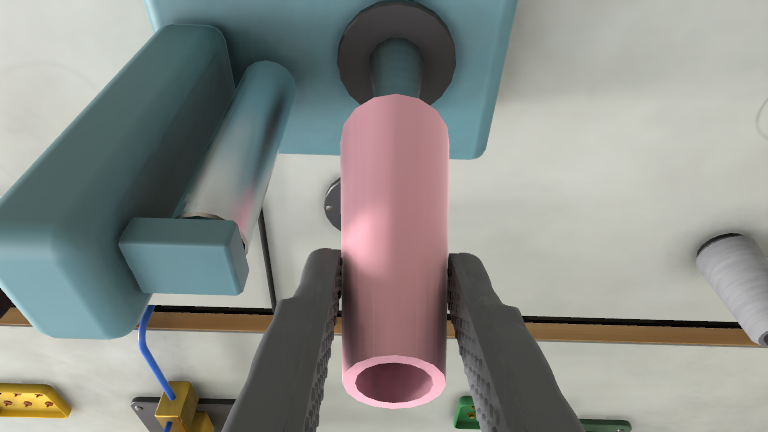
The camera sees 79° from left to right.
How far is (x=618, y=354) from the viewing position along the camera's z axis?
2.242 ft

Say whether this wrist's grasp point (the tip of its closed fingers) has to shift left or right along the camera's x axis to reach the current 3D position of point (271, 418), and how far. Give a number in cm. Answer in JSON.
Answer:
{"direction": "left", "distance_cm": 2.4}

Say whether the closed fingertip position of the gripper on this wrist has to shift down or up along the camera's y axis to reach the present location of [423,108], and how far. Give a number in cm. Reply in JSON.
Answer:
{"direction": "up", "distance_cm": 6.7}

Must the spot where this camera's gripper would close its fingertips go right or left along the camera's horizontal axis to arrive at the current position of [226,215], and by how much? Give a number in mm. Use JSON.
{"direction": "left", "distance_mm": 63}

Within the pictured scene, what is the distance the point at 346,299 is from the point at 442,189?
0.061m

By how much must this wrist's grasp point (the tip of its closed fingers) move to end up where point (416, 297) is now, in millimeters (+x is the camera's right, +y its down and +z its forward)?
(6, 3, -32)

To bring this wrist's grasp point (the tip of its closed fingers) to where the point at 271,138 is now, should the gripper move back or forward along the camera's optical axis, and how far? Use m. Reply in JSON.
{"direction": "forward", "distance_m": 0.059}

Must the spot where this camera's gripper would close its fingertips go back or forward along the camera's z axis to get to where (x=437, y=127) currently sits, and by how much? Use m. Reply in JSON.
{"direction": "forward", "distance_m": 0.036}

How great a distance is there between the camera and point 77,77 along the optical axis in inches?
15.60

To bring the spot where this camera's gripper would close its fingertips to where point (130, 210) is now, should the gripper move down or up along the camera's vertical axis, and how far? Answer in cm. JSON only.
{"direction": "up", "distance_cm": 2.2}

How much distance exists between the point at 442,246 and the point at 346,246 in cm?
3.3

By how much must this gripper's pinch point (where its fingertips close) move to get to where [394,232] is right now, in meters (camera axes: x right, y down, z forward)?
(0.000, -0.015, -0.017)

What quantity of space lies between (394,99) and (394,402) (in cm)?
12.4

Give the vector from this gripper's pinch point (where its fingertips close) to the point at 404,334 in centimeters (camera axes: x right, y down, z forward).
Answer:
(0.2, 1.2, -4.1)

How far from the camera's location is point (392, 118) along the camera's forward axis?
19.4cm

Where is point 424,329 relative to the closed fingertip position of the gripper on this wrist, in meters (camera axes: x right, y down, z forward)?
(0.008, 0.011, -0.038)

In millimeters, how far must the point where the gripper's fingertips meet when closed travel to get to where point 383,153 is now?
46

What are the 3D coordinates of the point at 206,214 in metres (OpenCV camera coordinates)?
(-0.066, -0.001, 0.174)

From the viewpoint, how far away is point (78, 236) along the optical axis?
14.9 cm

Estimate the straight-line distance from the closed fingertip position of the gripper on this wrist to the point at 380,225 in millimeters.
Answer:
22
